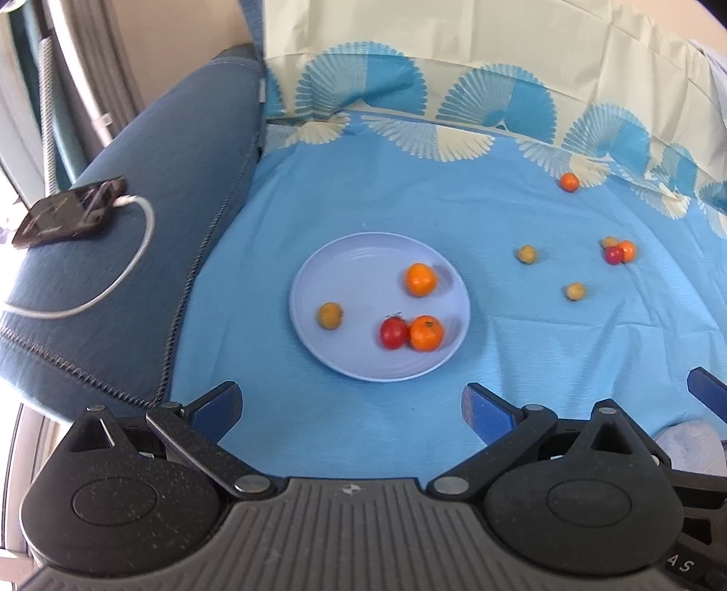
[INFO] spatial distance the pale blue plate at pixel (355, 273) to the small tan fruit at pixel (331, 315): 2.9in
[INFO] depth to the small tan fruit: 13.9in
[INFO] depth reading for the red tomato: 13.4in
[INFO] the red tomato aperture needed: 1.2in
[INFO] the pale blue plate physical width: 7.8in
